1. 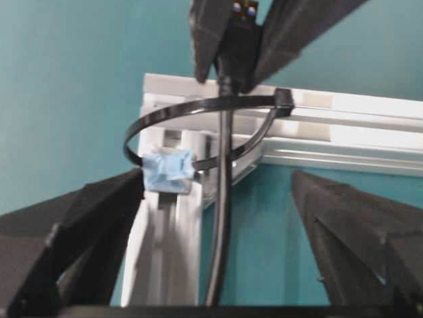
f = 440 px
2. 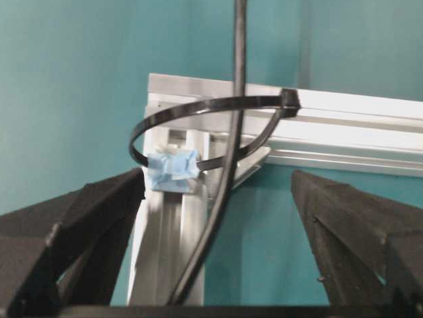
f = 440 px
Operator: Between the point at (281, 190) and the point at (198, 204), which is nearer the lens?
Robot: the point at (198, 204)
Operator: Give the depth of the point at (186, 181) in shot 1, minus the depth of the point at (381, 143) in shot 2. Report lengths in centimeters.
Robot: -2.7 centimetres
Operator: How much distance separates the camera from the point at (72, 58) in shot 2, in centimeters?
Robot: about 23.4 centimetres
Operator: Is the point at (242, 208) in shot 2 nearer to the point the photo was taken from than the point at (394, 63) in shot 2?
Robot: yes
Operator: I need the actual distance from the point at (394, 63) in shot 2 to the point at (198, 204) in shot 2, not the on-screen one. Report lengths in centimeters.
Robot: about 16.1 centimetres
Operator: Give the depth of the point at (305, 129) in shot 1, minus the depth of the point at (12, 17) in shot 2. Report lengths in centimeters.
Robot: -3.7 centimetres
